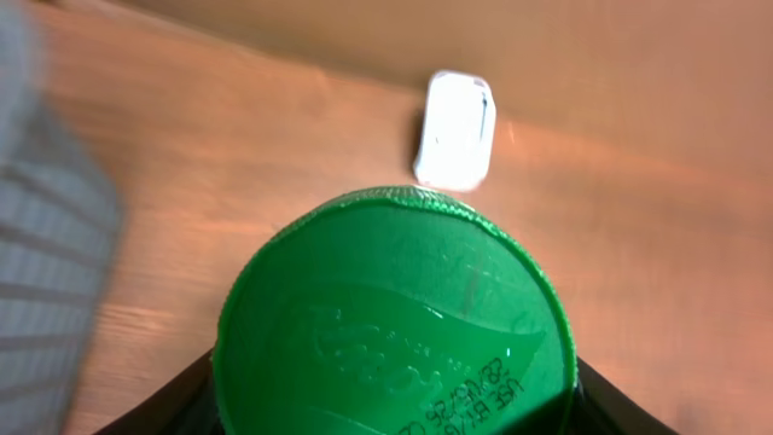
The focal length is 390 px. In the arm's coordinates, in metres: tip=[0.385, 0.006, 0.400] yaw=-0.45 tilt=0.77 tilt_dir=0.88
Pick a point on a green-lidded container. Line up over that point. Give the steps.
Green-lidded container: at (395, 336)
Spot straight below the gripper: (383, 357)
Gap right in the picture: about -0.005 m, after correcting for the viewing angle (in raw pixels, the point is right of the landing spot)
Gap up in the picture: about 0.005 m
Picture right, in the arm's axes = (cos(yaw), sin(yaw)) = (cos(-0.45), sin(-0.45)) = (0.900, -0.435)
Picture up, in the arm's axes = (-sin(yaw), cos(yaw)) = (0.435, 0.900)
Move = gap right * picture right + gap up * picture up = -0.005 * (0.900, -0.435) + 0.005 * (0.435, 0.900) = (-0.002, 0.007) m
Target = tip + move = (0.385, 0.006) + (-0.002, 0.007) = (0.383, 0.013) m
Length of the move = sqrt((-0.002)^2 + 0.007^2) = 0.007 m
Lined up to begin with (within 0.02 m)? 0.007 < 0.02, so yes
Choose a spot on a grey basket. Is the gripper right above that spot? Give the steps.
Grey basket: at (60, 209)
Spot straight below the gripper: (383, 357)
Gap right in the picture: about -0.216 m
Gap up in the picture: about 0.100 m
Picture right, in the arm's axes = (cos(yaw), sin(yaw)) = (cos(-0.45), sin(-0.45)) = (0.900, -0.435)
Picture up, in the arm's axes = (-sin(yaw), cos(yaw)) = (0.435, 0.900)
Move = gap right * picture right + gap up * picture up = -0.216 * (0.900, -0.435) + 0.100 * (0.435, 0.900) = (-0.151, 0.184) m
Target = tip + move = (0.385, 0.006) + (-0.151, 0.184) = (0.234, 0.190) m
Length of the move = sqrt((-0.151)^2 + 0.184^2) = 0.238 m
Lined up (within 0.02 m)? 0.238 >= 0.02, so no
